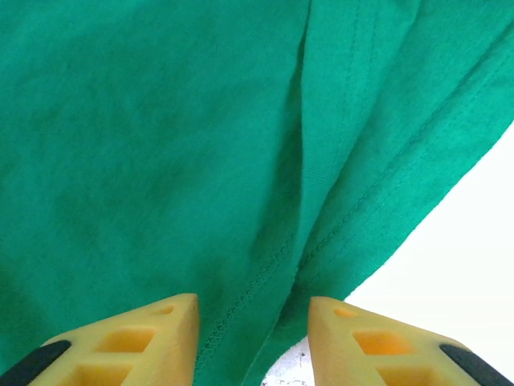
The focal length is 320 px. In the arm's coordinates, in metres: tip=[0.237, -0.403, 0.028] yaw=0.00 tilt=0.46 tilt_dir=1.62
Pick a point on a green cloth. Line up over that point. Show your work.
Green cloth: pixel (242, 153)
Spot straight below the gripper: (254, 302)
Gap right in the image ≈ -0.004 m
Gap up in the image ≈ 0.048 m
Image right, in the arm's axes = (cos(yaw), sin(yaw)) = (cos(0.00), sin(0.00)) = (1.000, 0.000)
Image up, in the arm's axes = (-sin(yaw), cos(yaw)) = (0.000, 1.000)
Move = gap right × image right + gap up × image up = -0.004 × (1.000, 0.000) + 0.048 × (0.000, 1.000) = (-0.004, 0.048) m
Target = tip + move = (0.237, -0.403) + (-0.004, 0.048) = (0.233, -0.355) m
Length of the move = √((-0.004)² + 0.048²) = 0.048 m
Lined up already (within 0.02 m)? 0.048 ≥ 0.02, so no
